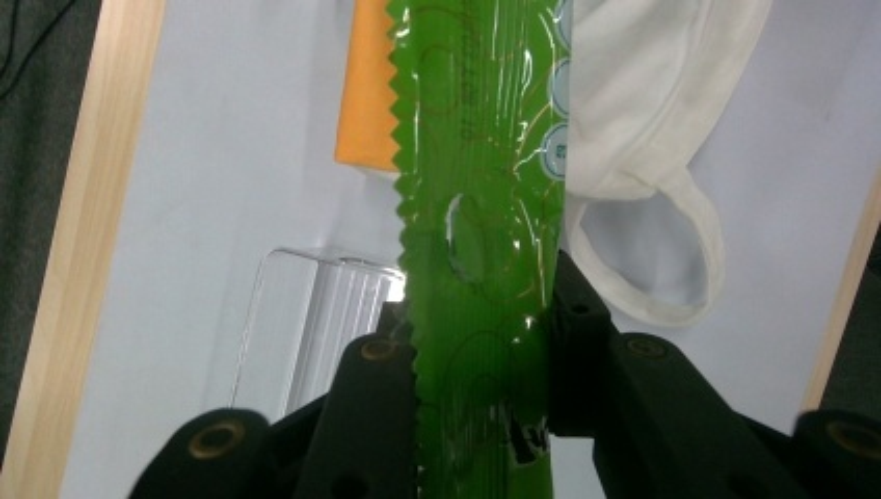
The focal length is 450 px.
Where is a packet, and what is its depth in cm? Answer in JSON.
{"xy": [481, 48], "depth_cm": 7.6}
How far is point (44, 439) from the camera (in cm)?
37.2
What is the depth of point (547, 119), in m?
0.079
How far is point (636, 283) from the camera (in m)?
0.300
